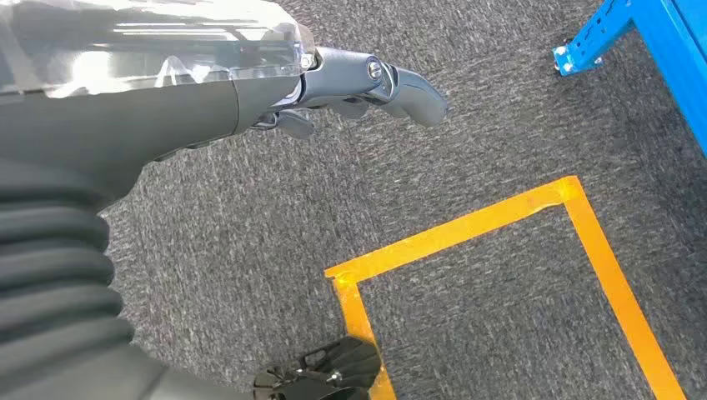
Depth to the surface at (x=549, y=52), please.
The camera is 23.7 inches from the surface at (x=549, y=52).

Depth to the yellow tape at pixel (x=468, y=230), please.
The camera is 21.6 inches from the yellow tape at pixel (x=468, y=230).

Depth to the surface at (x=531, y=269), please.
The camera is 21.2 inches from the surface at (x=531, y=269).

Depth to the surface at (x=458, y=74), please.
The camera is 23.5 inches from the surface at (x=458, y=74).

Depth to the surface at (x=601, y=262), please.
The camera is 21.1 inches from the surface at (x=601, y=262).

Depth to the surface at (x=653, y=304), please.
The camera is 20.7 inches from the surface at (x=653, y=304).

